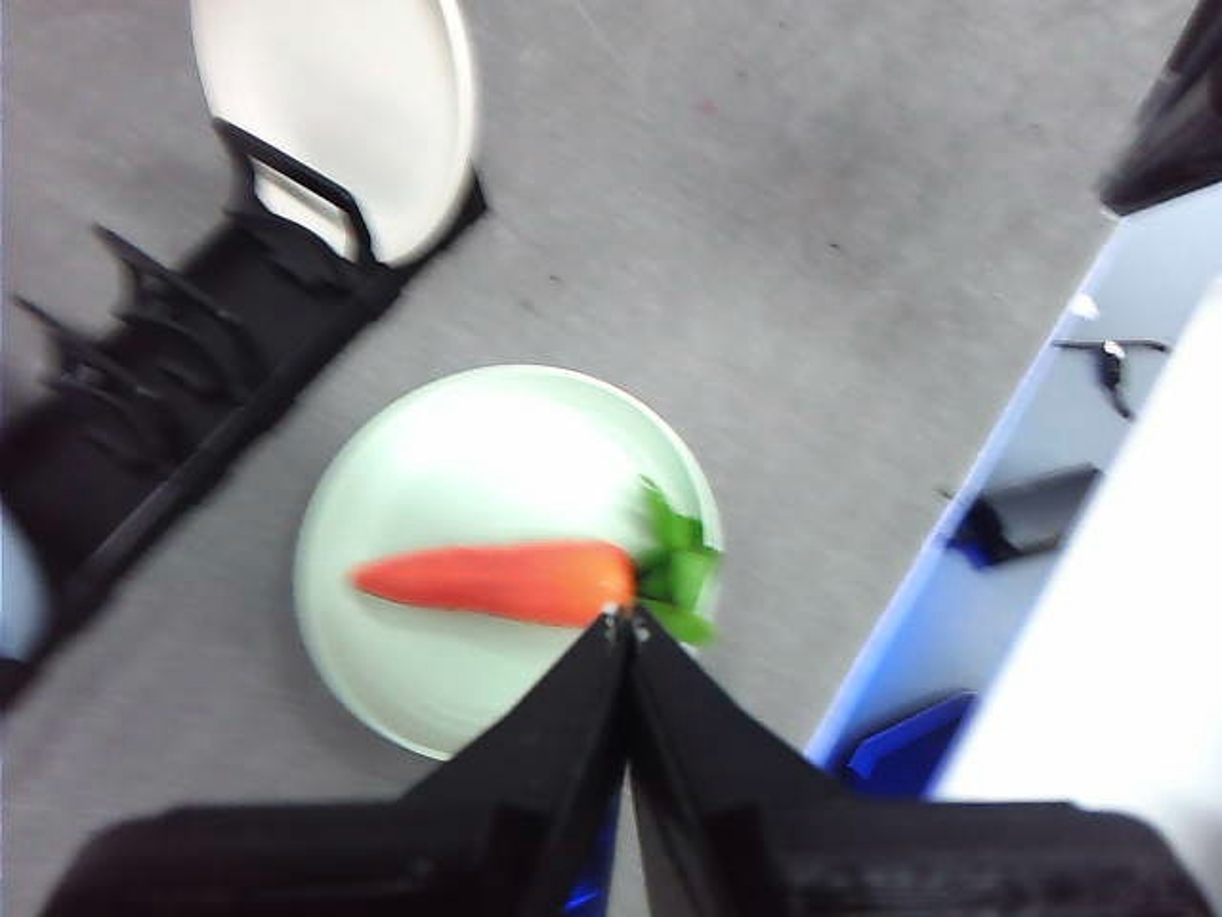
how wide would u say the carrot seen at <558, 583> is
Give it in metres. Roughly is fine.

0.03 m

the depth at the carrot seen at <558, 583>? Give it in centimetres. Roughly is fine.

40 cm

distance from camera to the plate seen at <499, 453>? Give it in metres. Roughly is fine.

0.46 m

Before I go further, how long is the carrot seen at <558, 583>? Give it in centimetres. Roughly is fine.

14 cm

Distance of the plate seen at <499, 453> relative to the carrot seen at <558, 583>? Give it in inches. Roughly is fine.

4 in

